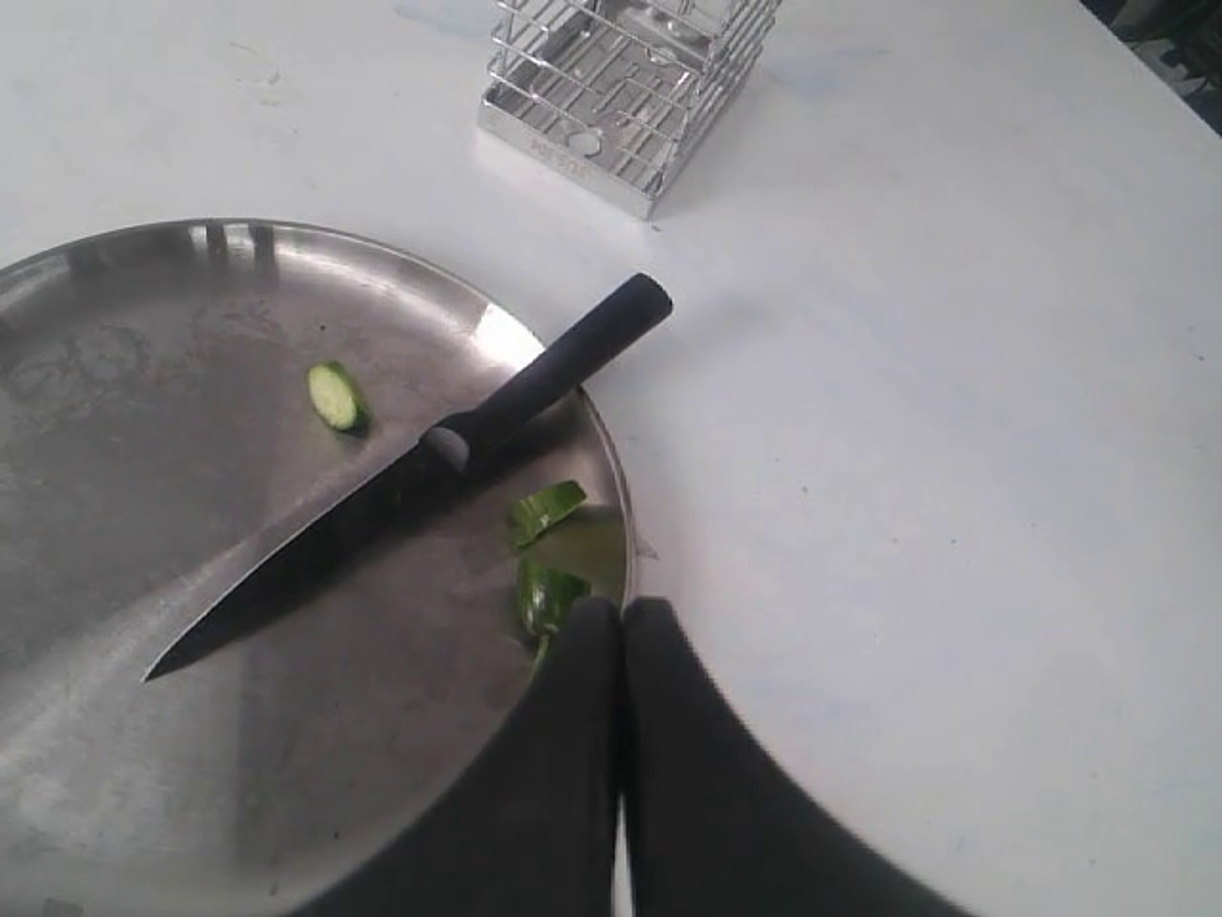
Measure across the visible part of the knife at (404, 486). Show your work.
Real size ≈ 22.5 cm
Edge pixels: (145, 676), (668, 294)
Size in the image = √((668 - 145)² + (676 - 294)²) = 648 px
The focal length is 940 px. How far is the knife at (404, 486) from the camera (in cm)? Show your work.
Distance from the camera = focal length × real size / size in the image = 940 × 22.5 / 648 = 32.6 cm
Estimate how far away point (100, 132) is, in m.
0.39
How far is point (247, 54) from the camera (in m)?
0.45
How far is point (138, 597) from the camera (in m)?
0.29
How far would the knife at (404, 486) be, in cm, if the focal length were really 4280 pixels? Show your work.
Distance from the camera = focal length × real size / size in the image = 4280 × 22.5 / 648 = 148.6 cm
